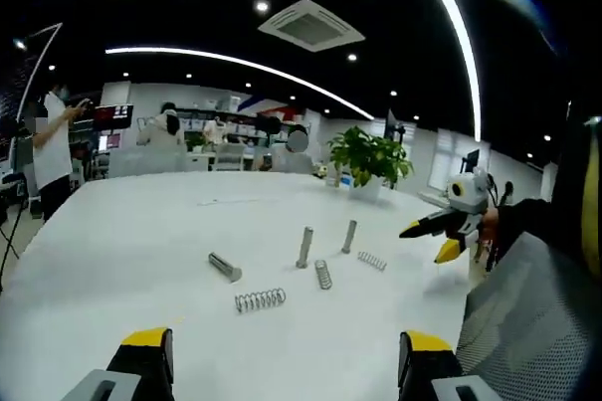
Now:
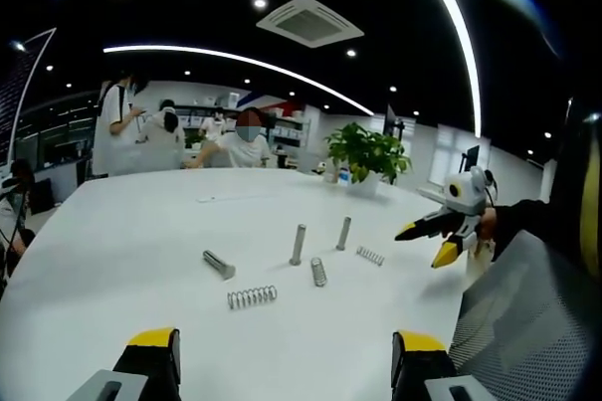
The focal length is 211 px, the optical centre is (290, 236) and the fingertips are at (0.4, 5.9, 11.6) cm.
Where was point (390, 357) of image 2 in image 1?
[397, 358]
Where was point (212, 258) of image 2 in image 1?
[218, 260]
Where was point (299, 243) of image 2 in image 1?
[306, 245]
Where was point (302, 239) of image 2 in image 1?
[310, 241]
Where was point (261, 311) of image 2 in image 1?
[268, 314]
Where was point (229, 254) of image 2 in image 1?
[234, 256]
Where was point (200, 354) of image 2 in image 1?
[204, 356]
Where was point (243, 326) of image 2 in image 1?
[249, 329]
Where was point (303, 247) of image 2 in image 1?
[310, 249]
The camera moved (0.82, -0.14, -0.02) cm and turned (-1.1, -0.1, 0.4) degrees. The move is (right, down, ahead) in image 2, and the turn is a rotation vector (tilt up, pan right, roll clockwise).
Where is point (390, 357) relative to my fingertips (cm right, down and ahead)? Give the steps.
In image 1: (397, 358)
Lens distortion: too large to triangulate
Depth ≈ 16.2 cm
Right of the camera ≈ 9.7 cm
Down from the camera ≈ 11.7 cm
From the fingertips = (right, down, depth) − fingertips = (9.7, 11.7, 16.2) − (0.4, 5.9, 11.6) = (9.3, 5.8, 4.6) cm
Would the fingertips close on that exact spot? no
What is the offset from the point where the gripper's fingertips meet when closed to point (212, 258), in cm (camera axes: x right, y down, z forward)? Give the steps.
In image 1: (218, 260)
Lens distortion: small
Without the rotation = (218, 260) rotated by (1.1, 0.1, -0.4) degrees = (219, 256)
Shift in x = 219 − 212 = 7 px, too small to triangulate
Depth ≈ 26.3 cm
Right of the camera ≈ -10.3 cm
Down from the camera ≈ 2.9 cm
From the fingertips = (right, down, depth) − fingertips = (-10.3, 2.9, 26.3) − (0.4, 5.9, 11.6) = (-10.7, -3.0, 14.7) cm
Would the fingertips close on that exact spot? no
